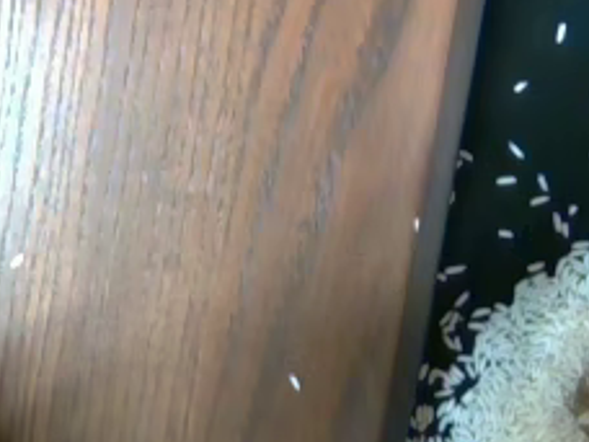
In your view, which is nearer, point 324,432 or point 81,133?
point 81,133

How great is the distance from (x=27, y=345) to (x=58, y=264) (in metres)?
0.031

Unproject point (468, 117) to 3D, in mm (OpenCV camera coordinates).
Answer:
(55, -34, 297)

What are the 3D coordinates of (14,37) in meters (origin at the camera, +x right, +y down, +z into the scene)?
(-0.092, -0.061, 0.267)

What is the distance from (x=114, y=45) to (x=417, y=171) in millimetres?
111

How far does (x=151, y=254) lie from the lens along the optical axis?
0.938 feet

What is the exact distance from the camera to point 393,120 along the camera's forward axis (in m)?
0.296

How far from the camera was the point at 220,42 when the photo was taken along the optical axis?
0.921ft

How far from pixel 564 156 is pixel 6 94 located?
18.8 centimetres

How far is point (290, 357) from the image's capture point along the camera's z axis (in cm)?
30.1

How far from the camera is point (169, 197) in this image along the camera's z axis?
0.284 m

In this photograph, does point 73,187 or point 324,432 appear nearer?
point 73,187

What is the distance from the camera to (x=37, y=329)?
0.925ft

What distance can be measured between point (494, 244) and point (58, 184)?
15.0cm

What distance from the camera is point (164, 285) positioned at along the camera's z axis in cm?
28.8

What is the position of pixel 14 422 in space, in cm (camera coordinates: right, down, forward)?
(-10.0, 7.2, 28.5)

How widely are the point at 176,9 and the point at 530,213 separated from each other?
138 millimetres

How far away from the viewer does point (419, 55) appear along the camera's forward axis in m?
0.294

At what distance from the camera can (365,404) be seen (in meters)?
0.308
